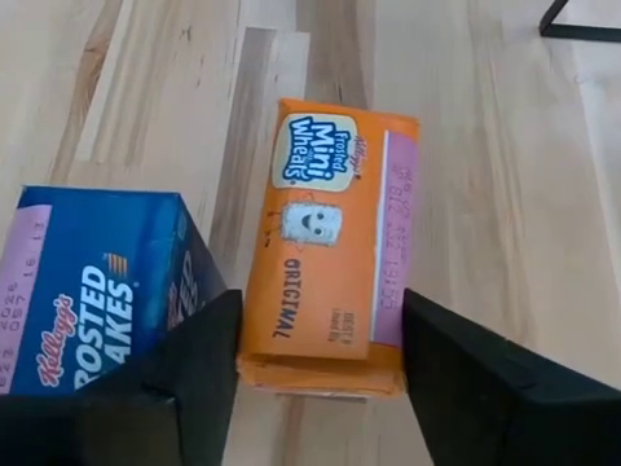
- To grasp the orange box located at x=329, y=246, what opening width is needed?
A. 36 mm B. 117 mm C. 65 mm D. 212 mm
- A
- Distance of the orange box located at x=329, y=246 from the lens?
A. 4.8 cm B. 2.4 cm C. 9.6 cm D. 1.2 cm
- C
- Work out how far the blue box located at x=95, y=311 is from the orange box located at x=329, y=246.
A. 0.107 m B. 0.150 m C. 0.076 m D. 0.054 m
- D
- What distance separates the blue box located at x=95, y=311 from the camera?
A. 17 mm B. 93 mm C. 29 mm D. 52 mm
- B
